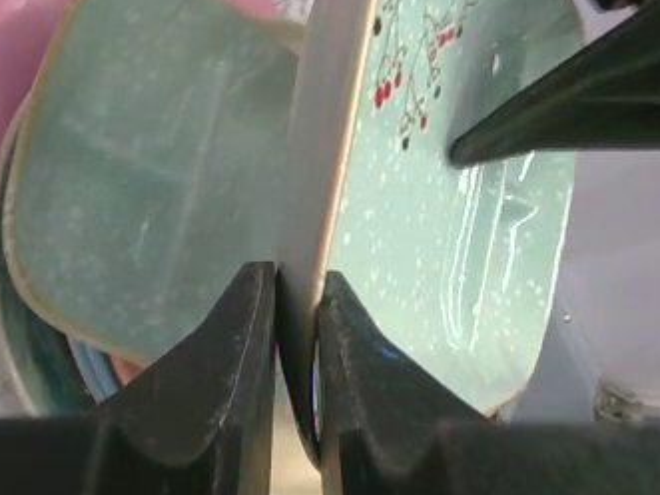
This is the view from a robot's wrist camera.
camera depth of the point at (258, 196): 31 cm
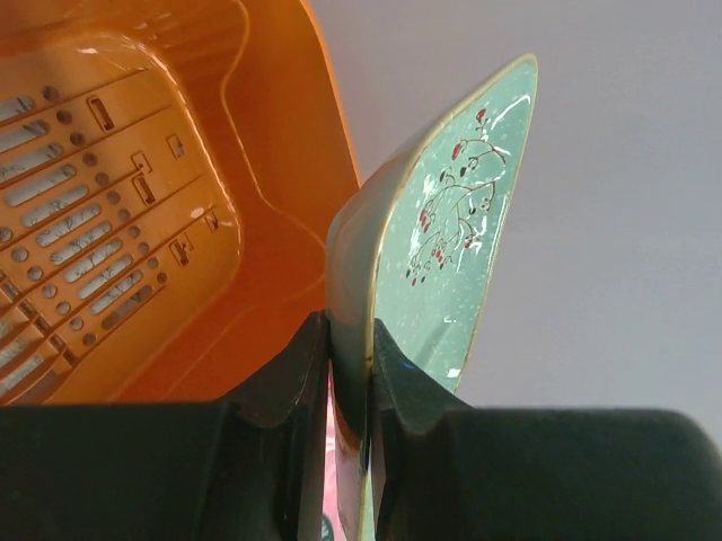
camera depth of the point at (324, 104): 34 cm
